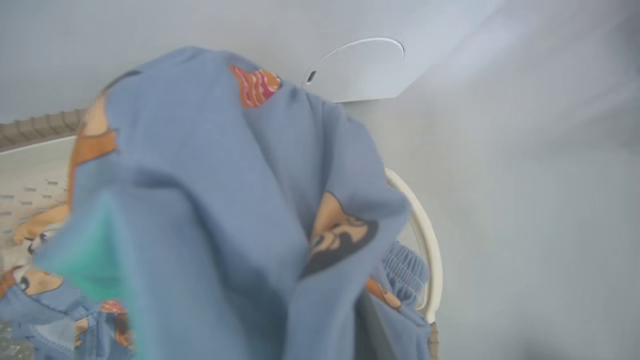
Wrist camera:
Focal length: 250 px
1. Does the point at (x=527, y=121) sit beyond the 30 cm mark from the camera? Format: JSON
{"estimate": true}
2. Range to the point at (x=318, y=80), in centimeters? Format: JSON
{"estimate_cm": 25.2}
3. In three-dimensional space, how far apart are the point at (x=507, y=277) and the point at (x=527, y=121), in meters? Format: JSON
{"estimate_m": 0.340}
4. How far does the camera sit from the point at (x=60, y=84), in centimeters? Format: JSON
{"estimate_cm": 15.4}
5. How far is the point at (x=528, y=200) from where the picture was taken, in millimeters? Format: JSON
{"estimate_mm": 447}
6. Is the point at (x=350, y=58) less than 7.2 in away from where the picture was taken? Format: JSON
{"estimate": false}
